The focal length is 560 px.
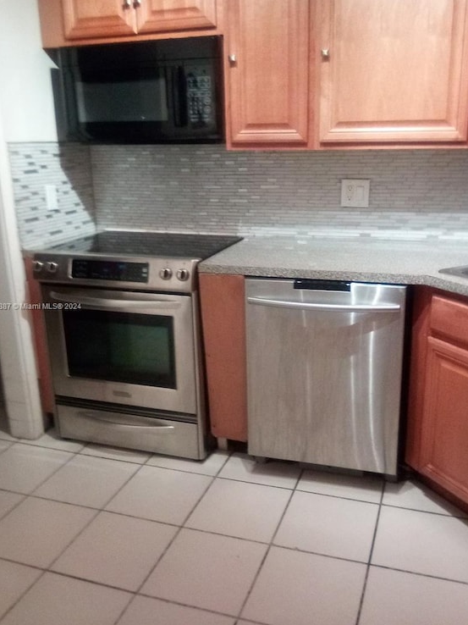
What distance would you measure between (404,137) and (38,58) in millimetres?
1505

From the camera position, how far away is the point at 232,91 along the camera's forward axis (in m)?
2.13

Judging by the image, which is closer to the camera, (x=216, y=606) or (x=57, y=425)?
(x=216, y=606)

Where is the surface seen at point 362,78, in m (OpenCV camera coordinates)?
(0.46, -0.83, 1.99)

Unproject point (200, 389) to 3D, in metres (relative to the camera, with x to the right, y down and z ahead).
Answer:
(-0.13, 0.30, 2.24)

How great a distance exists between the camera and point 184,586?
168 centimetres

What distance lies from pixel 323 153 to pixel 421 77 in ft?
1.74

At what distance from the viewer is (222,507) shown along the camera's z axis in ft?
6.63

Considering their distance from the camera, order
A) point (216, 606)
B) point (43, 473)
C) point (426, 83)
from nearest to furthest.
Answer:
point (216, 606)
point (426, 83)
point (43, 473)

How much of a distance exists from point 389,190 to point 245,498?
1359mm

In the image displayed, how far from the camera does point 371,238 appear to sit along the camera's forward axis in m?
2.39

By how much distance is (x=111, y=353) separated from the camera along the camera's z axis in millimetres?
2330

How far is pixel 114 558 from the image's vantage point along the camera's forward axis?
180 centimetres

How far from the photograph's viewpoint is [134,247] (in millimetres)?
2334

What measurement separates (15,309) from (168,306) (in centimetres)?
70

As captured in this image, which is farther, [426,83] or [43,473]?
[43,473]

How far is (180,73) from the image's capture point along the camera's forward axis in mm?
2141

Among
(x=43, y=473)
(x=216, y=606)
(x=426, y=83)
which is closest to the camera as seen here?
(x=216, y=606)

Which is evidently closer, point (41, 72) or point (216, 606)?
point (216, 606)

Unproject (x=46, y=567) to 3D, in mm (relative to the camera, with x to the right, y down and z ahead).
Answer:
(-588, 798, 1776)

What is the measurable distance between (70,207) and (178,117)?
0.73m

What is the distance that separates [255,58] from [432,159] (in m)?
0.81

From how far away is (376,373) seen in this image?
195 cm
